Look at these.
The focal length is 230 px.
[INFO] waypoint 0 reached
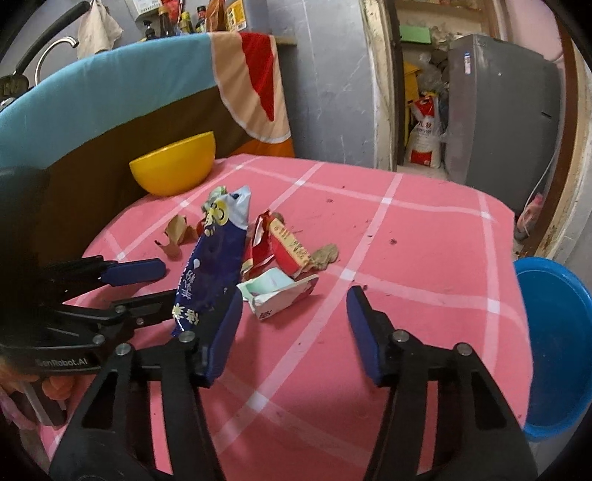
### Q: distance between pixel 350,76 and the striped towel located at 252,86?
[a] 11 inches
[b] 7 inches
a

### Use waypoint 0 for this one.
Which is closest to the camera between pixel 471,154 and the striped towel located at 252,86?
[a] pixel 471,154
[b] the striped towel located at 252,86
b

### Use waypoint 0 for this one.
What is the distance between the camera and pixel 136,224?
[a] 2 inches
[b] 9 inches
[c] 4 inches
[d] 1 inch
b

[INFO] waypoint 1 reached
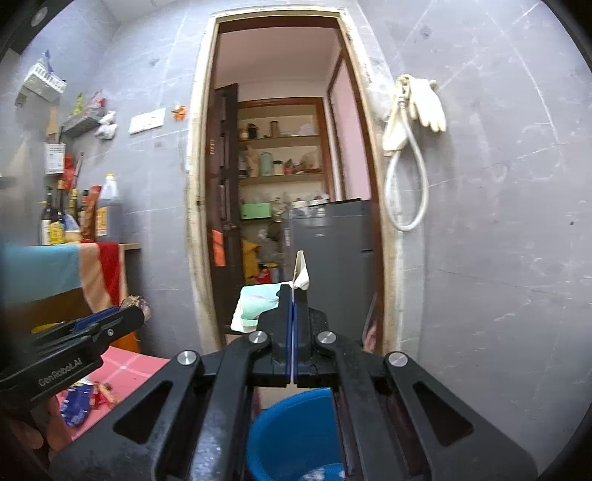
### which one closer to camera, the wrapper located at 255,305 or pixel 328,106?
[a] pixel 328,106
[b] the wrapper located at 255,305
b

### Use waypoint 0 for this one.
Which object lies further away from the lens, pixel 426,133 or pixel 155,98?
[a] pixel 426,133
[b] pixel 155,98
a

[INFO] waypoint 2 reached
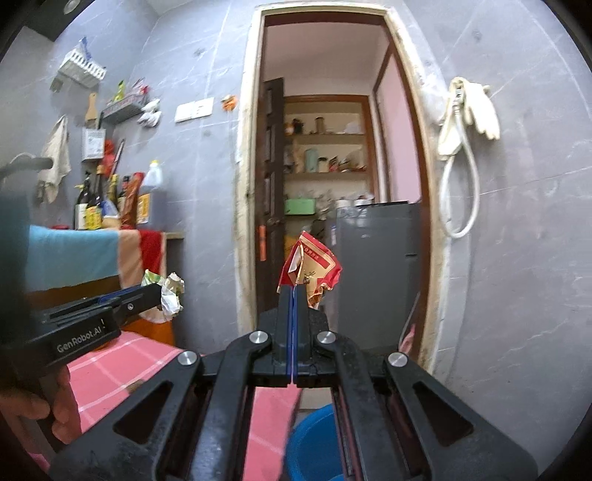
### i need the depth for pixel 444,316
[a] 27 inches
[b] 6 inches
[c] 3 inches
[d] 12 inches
a

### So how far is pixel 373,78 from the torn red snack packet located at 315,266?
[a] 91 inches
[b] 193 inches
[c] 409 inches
a

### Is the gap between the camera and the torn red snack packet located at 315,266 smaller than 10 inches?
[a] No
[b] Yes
b

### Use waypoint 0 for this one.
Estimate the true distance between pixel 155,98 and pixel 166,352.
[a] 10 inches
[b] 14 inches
b

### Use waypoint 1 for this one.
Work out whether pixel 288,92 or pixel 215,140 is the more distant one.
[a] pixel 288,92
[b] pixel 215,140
a

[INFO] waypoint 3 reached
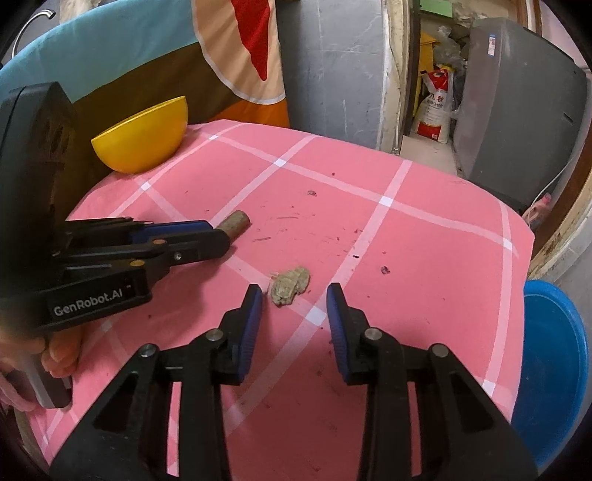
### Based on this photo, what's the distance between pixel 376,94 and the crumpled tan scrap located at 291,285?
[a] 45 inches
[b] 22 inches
b

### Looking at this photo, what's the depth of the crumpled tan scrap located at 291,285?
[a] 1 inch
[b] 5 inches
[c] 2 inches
b

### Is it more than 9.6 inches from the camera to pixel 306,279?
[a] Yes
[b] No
b

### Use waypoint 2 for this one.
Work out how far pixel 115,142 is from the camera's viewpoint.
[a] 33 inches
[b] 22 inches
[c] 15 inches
a

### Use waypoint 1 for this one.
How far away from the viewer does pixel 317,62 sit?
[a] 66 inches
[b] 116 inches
a

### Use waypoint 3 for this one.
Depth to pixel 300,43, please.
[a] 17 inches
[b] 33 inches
a

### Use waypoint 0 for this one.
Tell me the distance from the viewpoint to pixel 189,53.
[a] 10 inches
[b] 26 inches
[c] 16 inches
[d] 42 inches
a

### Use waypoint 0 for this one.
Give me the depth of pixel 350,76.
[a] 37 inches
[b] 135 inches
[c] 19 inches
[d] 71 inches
c

